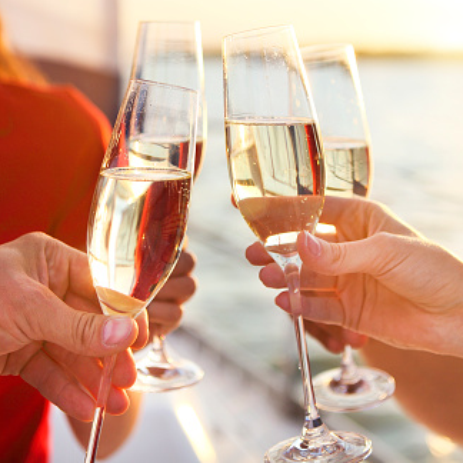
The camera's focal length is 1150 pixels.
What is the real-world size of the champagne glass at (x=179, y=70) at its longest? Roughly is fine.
223 mm
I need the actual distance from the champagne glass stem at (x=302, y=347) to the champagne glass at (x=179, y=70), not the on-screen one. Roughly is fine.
217 mm
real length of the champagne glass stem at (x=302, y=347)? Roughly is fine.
82 mm
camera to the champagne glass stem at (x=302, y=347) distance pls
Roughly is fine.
559 mm
